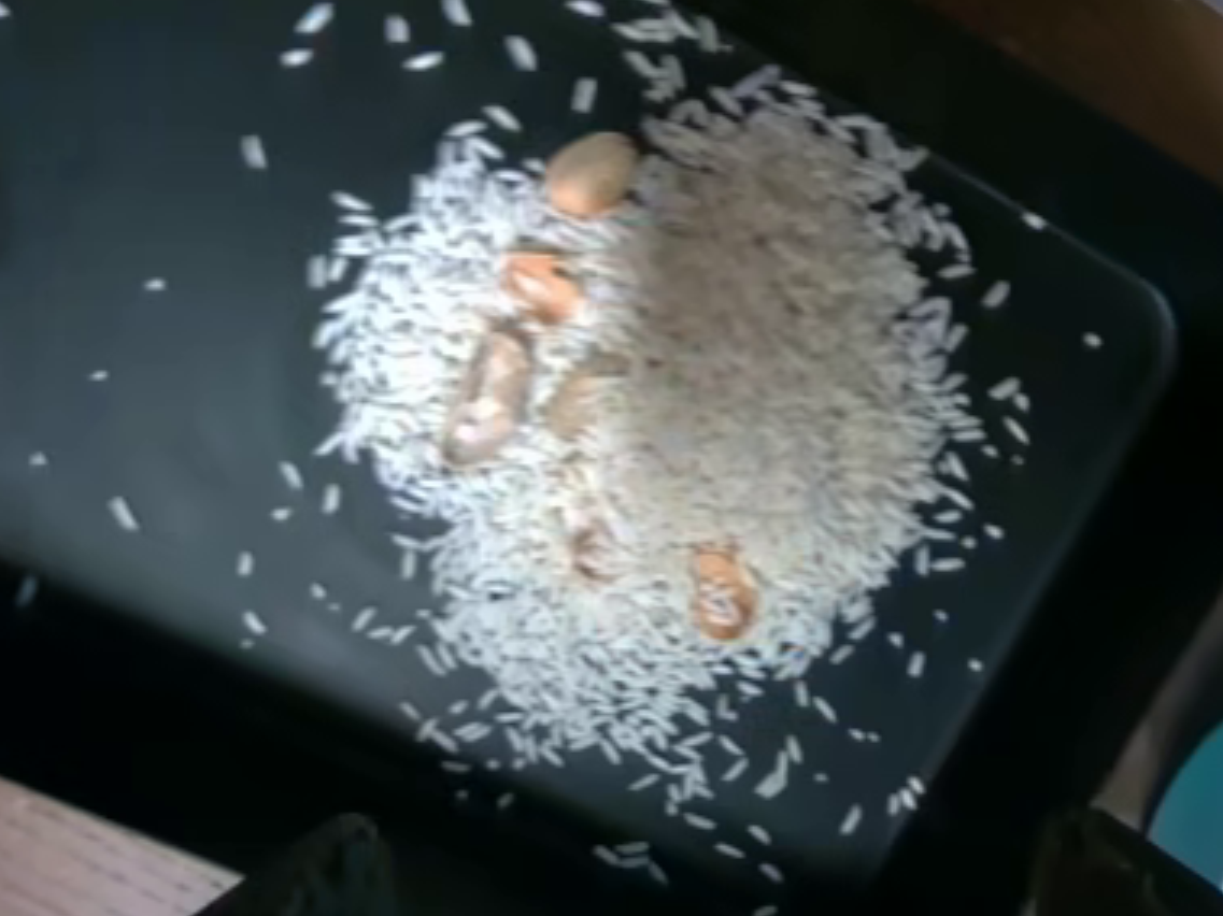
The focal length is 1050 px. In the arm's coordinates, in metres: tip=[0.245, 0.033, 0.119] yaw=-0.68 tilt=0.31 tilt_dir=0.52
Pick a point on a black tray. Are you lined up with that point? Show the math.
Black tray: at (50, 185)
Spot straight below the gripper: (635, 559)
Offset right in the picture ≈ -0.110 m
Offset up in the picture ≈ 0.073 m
Picture right, in the arm's axes = (cos(yaw), sin(yaw)) = (cos(-0.68), sin(-0.68)) = (0.778, -0.629)
Picture up, in the arm's axes = (-sin(yaw), cos(yaw)) = (0.629, 0.778)
Move = offset right * picture right + offset up * picture up = -0.110 * (0.778, -0.629) + 0.073 * (0.629, 0.778) = (-0.040, 0.126) m
Target = tip + move = (0.245, 0.033) + (-0.040, 0.126) = (0.205, 0.159) m
Length of the move = sqrt((-0.040)^2 + 0.126^2) = 0.132 m
Lined up (within 0.02 m)? 0.132 >= 0.02, so no
